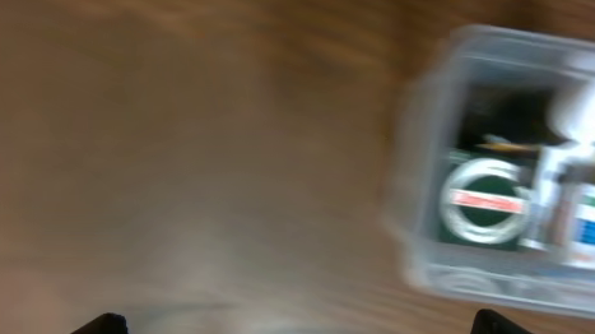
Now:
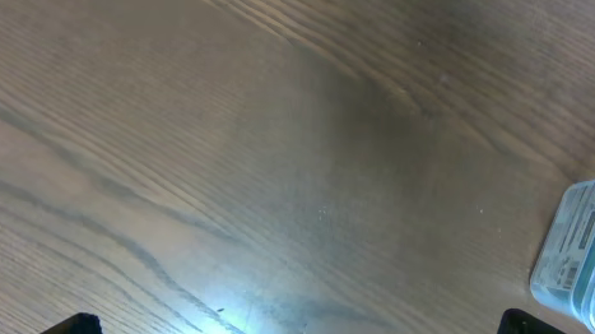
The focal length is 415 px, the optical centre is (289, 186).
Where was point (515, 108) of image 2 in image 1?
[323, 1]
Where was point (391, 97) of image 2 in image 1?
[162, 29]
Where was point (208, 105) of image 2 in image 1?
out of view
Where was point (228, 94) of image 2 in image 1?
out of view
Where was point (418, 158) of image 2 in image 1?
[218, 101]
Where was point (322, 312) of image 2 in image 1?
[159, 314]
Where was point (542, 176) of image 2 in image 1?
[375, 81]
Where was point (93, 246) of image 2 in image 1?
out of view
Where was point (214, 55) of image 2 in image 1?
out of view
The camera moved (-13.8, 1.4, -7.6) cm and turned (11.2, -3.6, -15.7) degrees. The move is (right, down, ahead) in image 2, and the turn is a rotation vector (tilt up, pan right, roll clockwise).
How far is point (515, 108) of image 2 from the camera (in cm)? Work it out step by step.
Same point in image 1: (323, 1)
Lens distortion: small
With the camera's turn undone = (323, 1) rotated by (-11.2, 3.6, 15.7) degrees = (382, 108)
Parallax in x = 382 - 515 = -133 px
Pixels from centre = 382 - 289 = 93 px
Depth = (focal length · move right - pixels from centre · move ahead) / parallax = (415 · (-13.8) - 93 · (-7.6)) / (-133) = (-5727 - (-706.8)) / (-133) = -5020.2 / (-133) = 37.7 cm
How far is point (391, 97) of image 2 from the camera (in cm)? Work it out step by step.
Same point in image 1: (162, 29)
Lens distortion: small
With the camera's turn undone = (162, 29) rotated by (-11.2, 3.6, 15.7) degrees = (229, 94)
Parallax in x = 229 - 391 = -162 px
Pixels from centre = 229 - 289 = -60 px
Depth = (focal length · move right - pixels from centre · move ahead) / parallax = (415 · (-13.8) - (-60) · (-7.6)) / (-162) = (-5727 - 456) / (-162) = -6183 / (-162) = 38.2 cm
